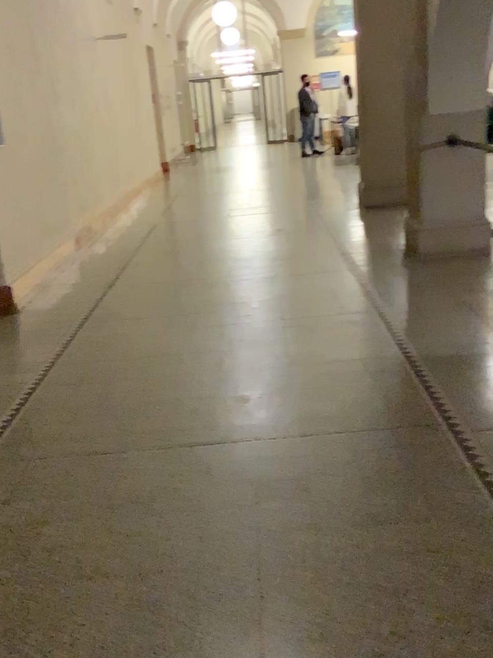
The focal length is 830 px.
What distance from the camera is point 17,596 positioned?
101 inches

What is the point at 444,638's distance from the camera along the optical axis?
7.13ft

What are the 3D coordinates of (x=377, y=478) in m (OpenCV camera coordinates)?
(0.49, 0.57, 3.11)

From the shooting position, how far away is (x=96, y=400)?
423 cm

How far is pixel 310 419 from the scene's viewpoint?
12.3 ft

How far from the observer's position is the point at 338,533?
2.75 m

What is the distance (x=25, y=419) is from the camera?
160 inches

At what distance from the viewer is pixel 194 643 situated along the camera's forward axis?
225 cm

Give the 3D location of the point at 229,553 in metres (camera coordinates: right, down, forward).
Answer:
(-0.06, 0.73, 2.69)

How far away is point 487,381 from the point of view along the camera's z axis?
3995 mm

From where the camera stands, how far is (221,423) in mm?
3792

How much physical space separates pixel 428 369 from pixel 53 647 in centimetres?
252

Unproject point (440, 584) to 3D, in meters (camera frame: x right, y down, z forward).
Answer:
(0.57, 0.75, 2.42)
